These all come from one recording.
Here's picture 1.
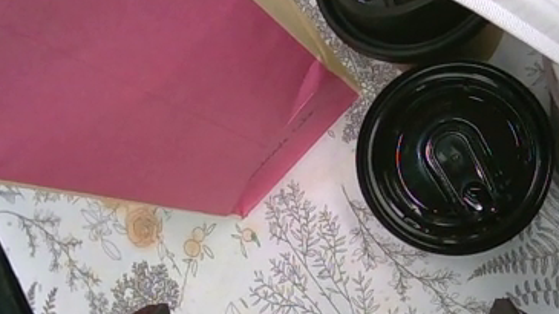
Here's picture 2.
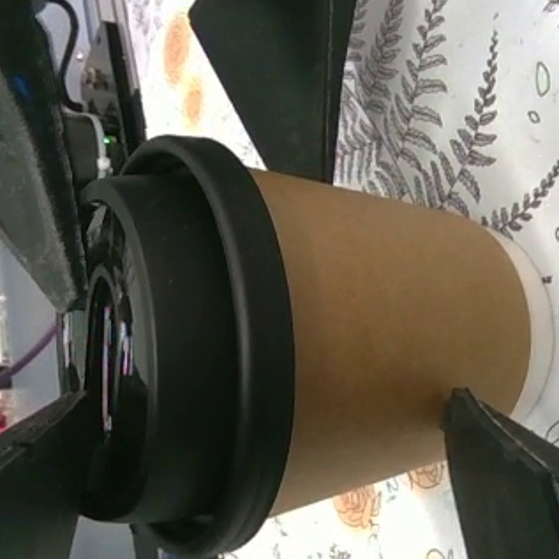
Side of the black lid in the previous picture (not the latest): right.
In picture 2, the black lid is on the left.
